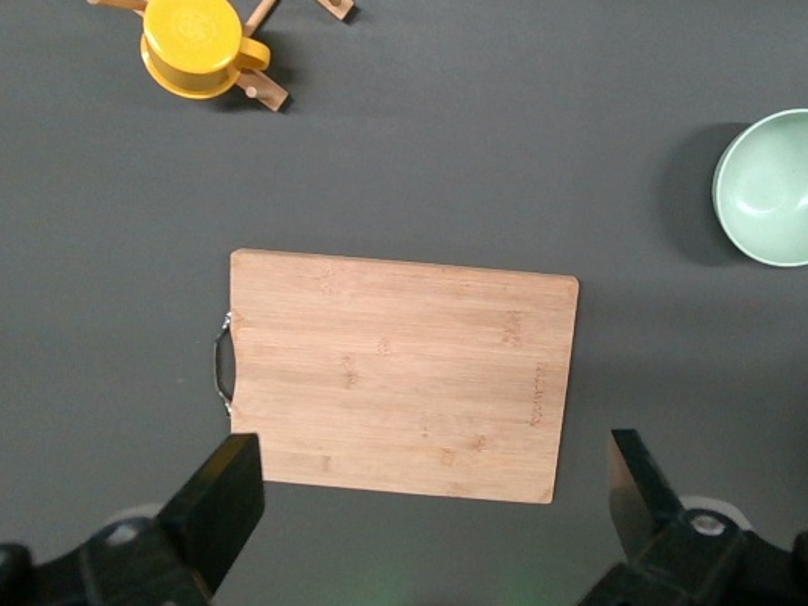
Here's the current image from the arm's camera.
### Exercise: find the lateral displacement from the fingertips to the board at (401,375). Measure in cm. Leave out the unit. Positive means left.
6.2

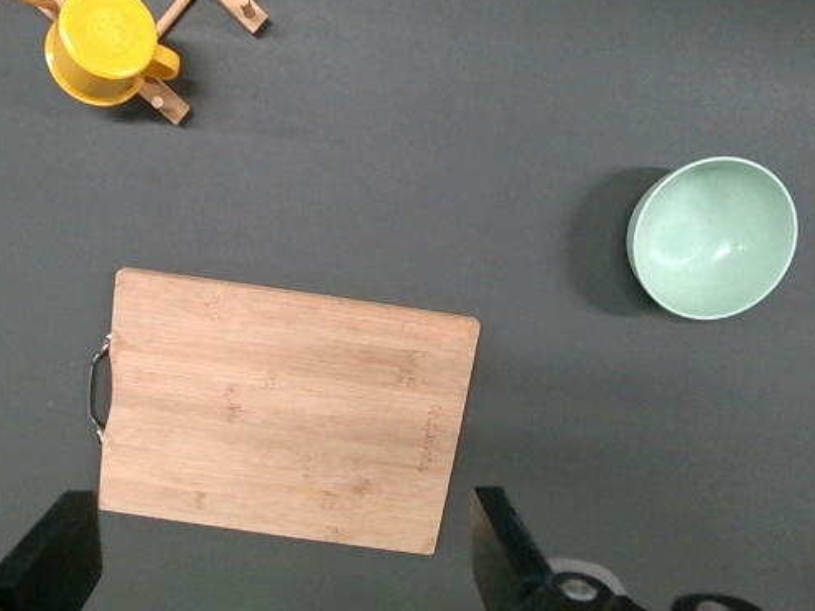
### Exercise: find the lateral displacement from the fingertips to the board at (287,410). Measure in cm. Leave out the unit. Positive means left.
2.8

